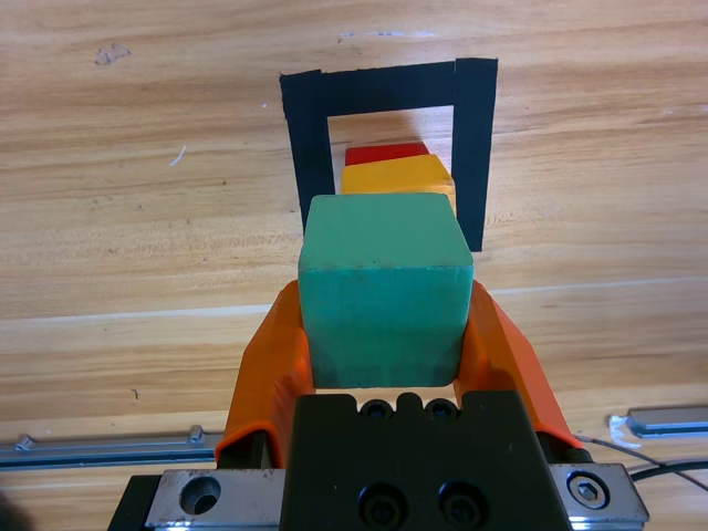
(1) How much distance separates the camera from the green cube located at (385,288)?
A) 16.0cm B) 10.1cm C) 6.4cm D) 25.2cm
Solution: B
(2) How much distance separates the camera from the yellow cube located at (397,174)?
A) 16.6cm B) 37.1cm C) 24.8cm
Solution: A
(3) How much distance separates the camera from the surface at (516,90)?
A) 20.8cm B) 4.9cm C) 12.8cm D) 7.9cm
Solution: A
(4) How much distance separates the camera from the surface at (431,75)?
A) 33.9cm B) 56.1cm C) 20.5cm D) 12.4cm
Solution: C
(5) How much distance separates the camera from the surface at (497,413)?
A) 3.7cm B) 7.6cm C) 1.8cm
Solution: B
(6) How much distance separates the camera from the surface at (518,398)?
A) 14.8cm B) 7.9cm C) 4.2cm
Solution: B
